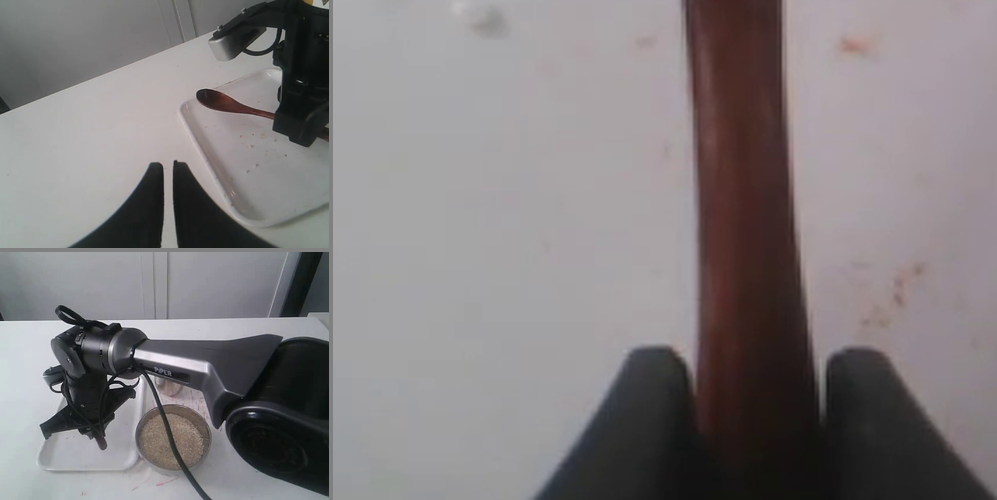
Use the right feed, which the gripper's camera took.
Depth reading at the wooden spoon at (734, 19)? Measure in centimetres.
9.8 cm
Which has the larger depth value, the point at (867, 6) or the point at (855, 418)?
The point at (867, 6)
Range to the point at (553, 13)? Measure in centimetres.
14.9 cm
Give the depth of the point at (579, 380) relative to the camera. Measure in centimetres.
16.1 cm
